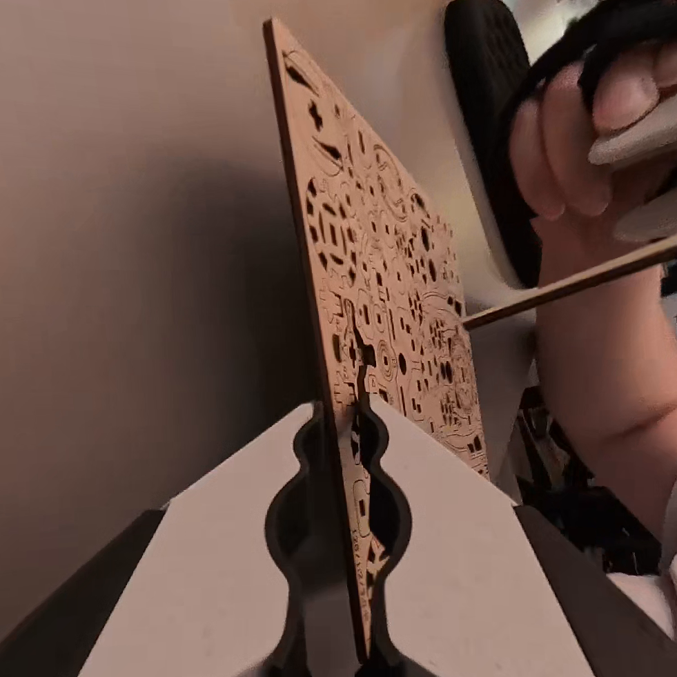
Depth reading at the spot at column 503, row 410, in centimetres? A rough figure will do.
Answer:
34
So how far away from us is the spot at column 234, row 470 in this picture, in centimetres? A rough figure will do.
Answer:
10
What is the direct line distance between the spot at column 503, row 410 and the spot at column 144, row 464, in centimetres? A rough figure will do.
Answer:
26
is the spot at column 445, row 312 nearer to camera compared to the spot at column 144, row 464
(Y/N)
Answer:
N
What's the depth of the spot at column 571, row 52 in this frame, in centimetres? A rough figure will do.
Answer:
22
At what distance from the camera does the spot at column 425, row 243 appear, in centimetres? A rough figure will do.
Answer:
23
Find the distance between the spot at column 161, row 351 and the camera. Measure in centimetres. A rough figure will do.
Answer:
15
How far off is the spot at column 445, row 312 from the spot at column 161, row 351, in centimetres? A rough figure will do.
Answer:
13
